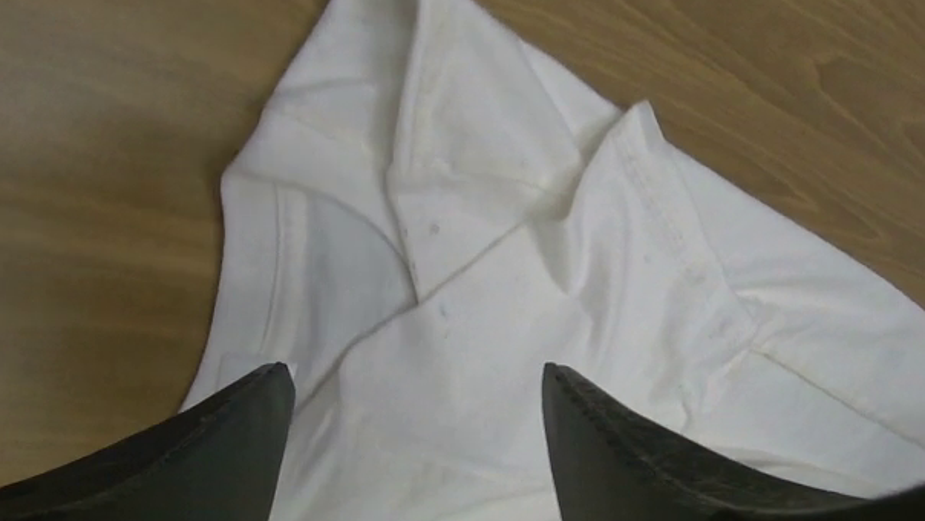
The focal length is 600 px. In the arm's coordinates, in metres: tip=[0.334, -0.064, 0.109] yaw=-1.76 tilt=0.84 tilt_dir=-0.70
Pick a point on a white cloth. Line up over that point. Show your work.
White cloth: pixel (454, 221)
Going straight down, the gripper lands at: (309, 314)
Error right in the picture ≈ 0.062 m
Error up in the picture ≈ 0.034 m
Picture right, in the arm's axes = (cos(yaw), sin(yaw)) = (cos(-1.76), sin(-1.76)) = (-0.188, -0.982)
Picture up, in the arm's axes = (-sin(yaw), cos(yaw)) = (0.982, -0.188)
Move = error right × picture right + error up × picture up = 0.062 × (-0.188, -0.982) + 0.034 × (0.982, -0.188) = (0.022, -0.067) m
Goal = tip + move = (0.334, -0.064) + (0.022, -0.067) = (0.356, -0.131) m
Distance to move = √(0.022² + (-0.067)²) = 0.071 m
Lined up before moving (within 0.02 m)? 0.071 ≥ 0.02, so no
